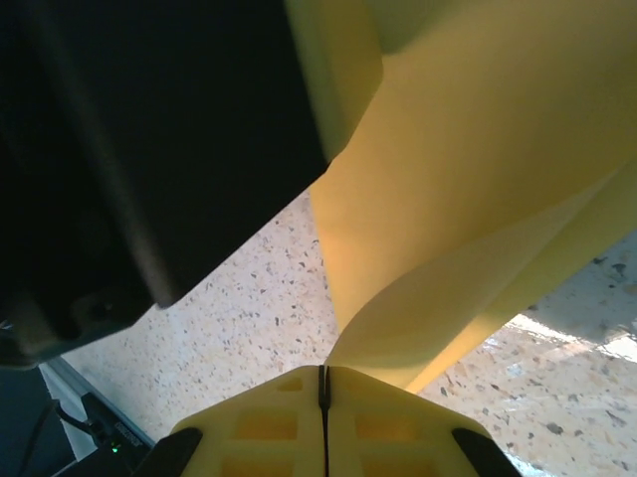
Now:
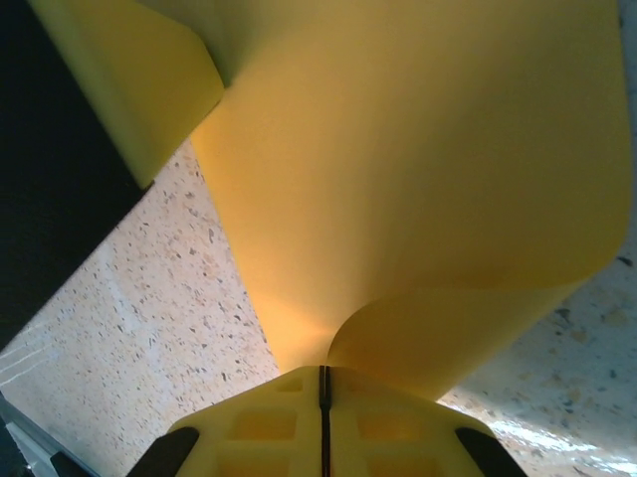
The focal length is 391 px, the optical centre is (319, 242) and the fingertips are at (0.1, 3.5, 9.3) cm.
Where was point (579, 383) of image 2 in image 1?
[624, 332]
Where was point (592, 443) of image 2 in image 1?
[628, 388]
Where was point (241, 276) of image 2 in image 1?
[313, 225]
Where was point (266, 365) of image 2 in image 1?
[322, 310]
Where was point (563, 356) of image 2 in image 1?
[613, 307]
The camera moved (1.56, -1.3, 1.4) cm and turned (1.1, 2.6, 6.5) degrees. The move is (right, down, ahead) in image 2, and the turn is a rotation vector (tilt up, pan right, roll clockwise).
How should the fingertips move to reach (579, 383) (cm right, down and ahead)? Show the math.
Match in image 1: (624, 332)
Lens distortion: small
Without the rotation = (624, 332) rotated by (-1.1, -2.6, -6.5) degrees = (606, 304)
Shift in y = 304 - 383 = -79 px
Pixels from centre = 304 - 242 = 62 px
Depth = (focal length * move down - pixels from centre * move ahead) / shift = (391 * (-1.3) - 62 * 1.4) / (-79) = (-508.3 - 86.8) / (-79) = -595.1 / (-79) = 7.5 cm
Right of the camera = (x - centre x) * depth / focal length = (579 - 319) * 7.5 / 391 = 5.0 cm
Down from the camera = (y - centre y) * depth / focal length = (383 - 242) * 7.5 / 391 = 2.7 cm
Offset = (right, down, depth) - fingertips = (5.0, 2.7, 7.5) - (0.1, 3.5, 9.3) = (4.9, -0.8, -1.8) cm
Between the fingers? maybe
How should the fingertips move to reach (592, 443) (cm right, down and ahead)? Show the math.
Match in image 1: (628, 388)
Lens distortion: small
Without the rotation = (628, 388) rotated by (-1.1, -2.6, -6.5) degrees = (616, 357)
Shift in y = 357 - 443 = -86 px
Pixels from centre = 357 - 242 = 115 px
Depth = (focal length * move down - pixels from centre * move ahead) / shift = (391 * (-1.3) - 115 * 1.4) / (-86) = (-508.3 - 161) / (-86) = -669.3 / (-86) = 7.8 cm
Right of the camera = (x - centre x) * depth / focal length = (592 - 319) * 7.8 / 391 = 5.4 cm
Down from the camera = (y - centre y) * depth / focal length = (443 - 242) * 7.8 / 391 = 4.0 cm
Offset = (right, down, depth) - fingertips = (5.4, 4.0, 7.8) - (0.1, 3.5, 9.3) = (5.3, 0.5, -1.5) cm
Between the fingers? no
